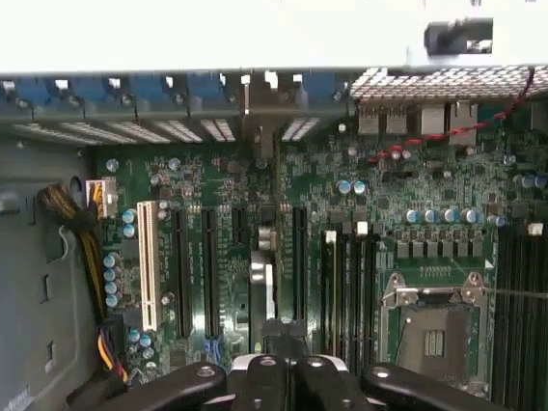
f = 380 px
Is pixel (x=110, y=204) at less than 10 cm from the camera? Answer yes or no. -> no
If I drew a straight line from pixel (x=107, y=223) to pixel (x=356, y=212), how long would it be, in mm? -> 169 mm
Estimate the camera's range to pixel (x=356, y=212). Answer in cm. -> 25.6 cm
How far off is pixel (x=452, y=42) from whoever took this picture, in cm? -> 10.9 cm
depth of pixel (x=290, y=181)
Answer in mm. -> 260 mm
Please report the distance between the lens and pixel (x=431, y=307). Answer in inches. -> 10.5 in
